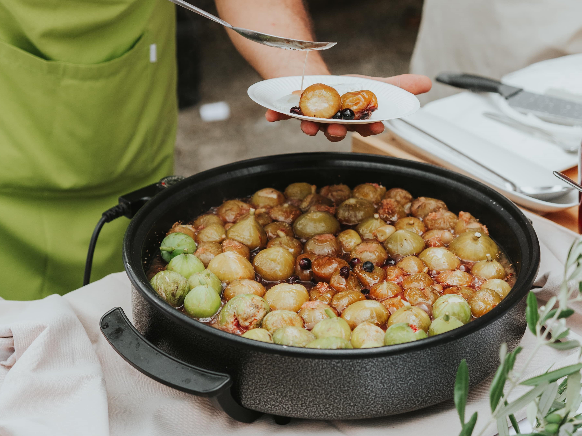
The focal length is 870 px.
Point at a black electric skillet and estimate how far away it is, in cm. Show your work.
Location: (315, 370)
Edge pixels: (101, 321), (528, 289)
Size in the image = √((528 - 101)² + (321 - 289)²) = 428 px
Physical size ≈ 39.1 cm
Distance = focal length · physical size / size in the image = 870 · 39.1 / 428 = 79.5 cm
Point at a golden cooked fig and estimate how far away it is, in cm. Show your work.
Location: (315, 225)
Edge pixels: (292, 227), (339, 222)
Size in the image = √((339 - 292)² + (227 - 222)²) = 47 px
Physical size ≈ 5.4 cm
Distance = focal length · physical size / size in the image = 870 · 5.4 / 47 = 100.0 cm
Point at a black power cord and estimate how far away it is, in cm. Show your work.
Location: (124, 210)
Edge pixels: (83, 284), (170, 175)
Size in the image = √((170 - 83)² + (284 - 175)²) = 139 px
Physical size ≈ 16.2 cm
Distance = focal length · physical size / size in the image = 870 · 16.2 / 139 = 101.4 cm
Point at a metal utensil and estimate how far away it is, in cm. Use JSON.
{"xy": [242, 31], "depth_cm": 97.1}
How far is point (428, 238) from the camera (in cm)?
99.3
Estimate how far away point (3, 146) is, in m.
1.160
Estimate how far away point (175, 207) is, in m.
1.001
